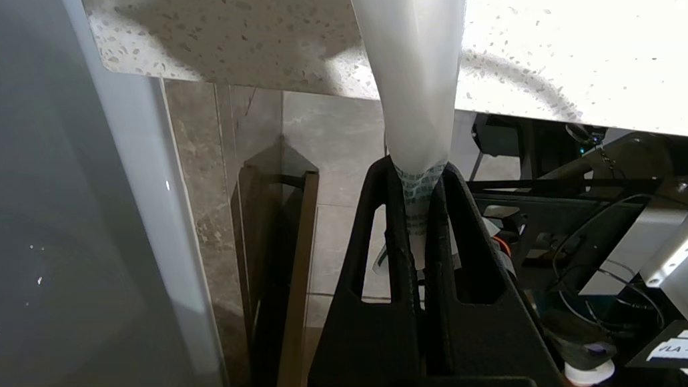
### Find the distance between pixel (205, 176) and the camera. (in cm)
63.0 centimetres.

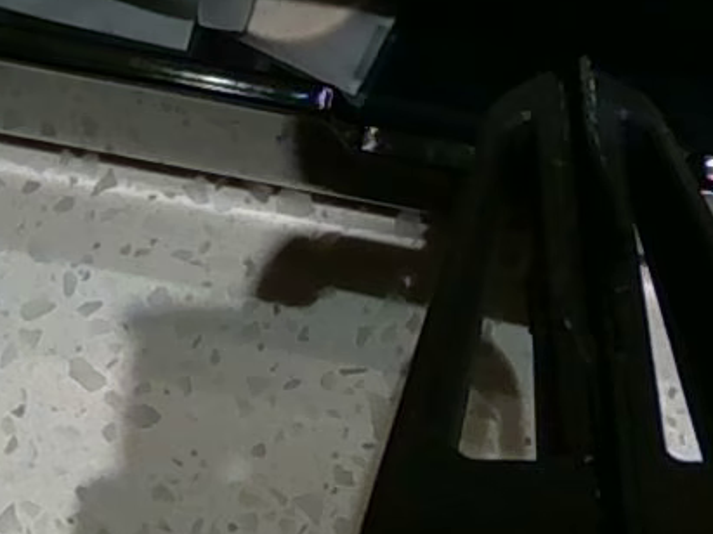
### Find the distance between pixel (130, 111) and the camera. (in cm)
15.4 centimetres.

